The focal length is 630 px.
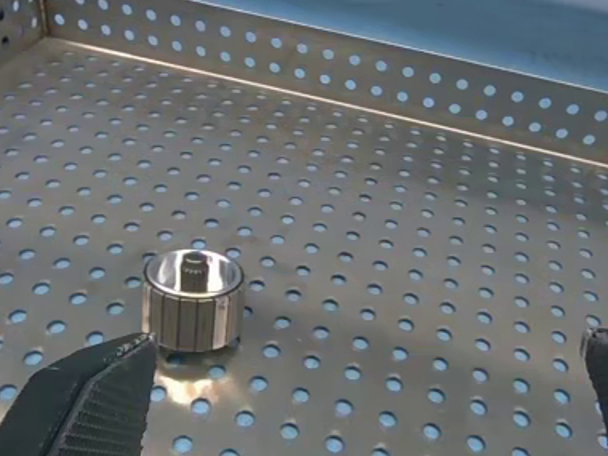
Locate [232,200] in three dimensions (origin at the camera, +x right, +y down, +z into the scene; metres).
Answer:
(-0.033, -0.012, 0.296)

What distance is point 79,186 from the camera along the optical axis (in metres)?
0.291

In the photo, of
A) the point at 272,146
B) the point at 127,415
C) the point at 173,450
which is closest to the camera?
the point at 127,415

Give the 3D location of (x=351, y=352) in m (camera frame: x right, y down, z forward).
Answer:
(0.018, 0.047, 0.234)

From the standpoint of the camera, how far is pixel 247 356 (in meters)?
0.227

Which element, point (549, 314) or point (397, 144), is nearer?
point (549, 314)

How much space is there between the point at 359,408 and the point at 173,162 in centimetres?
16.0

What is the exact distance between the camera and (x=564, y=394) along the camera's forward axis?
0.233 meters

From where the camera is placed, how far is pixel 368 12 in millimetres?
495

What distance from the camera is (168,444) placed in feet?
0.644

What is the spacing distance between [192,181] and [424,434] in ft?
0.526

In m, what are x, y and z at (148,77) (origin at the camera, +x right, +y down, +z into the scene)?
(-0.090, -0.087, 0.376)

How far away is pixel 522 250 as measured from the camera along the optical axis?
29.5 centimetres

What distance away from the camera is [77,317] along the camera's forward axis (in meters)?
0.232

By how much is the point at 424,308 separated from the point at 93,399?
7.79 inches

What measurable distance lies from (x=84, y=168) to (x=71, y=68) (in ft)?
0.331

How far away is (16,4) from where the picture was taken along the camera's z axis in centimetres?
36.7

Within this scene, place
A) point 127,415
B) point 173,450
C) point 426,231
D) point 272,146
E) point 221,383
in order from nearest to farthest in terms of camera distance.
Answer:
point 127,415, point 173,450, point 221,383, point 426,231, point 272,146

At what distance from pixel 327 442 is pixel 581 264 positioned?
0.158 metres

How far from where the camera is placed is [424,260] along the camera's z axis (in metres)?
0.281

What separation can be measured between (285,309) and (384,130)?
0.508 feet

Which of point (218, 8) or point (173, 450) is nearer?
point (173, 450)

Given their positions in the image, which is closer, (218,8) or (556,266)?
(556,266)
